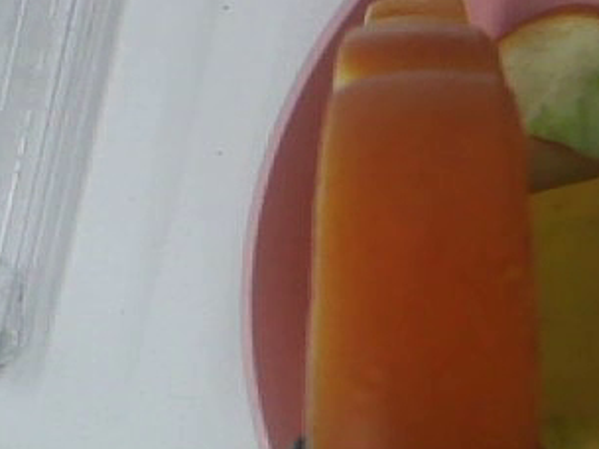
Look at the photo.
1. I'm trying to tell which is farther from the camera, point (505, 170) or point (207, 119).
point (207, 119)
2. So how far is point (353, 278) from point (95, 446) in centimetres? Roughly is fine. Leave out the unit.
23
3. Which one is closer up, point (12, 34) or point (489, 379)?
point (489, 379)
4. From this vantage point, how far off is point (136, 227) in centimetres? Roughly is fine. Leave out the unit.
28
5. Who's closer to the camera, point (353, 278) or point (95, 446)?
point (353, 278)
